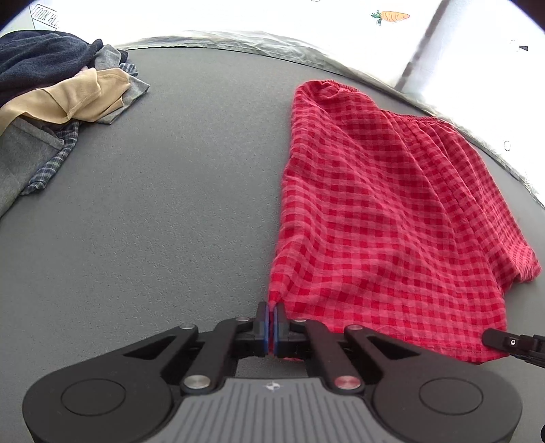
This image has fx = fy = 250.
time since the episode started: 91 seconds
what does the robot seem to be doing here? it seems to be folding a piece of clothing on a table.
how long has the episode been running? 91 seconds
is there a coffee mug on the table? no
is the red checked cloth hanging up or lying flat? lying flat
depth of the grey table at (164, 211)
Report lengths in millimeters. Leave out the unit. 208
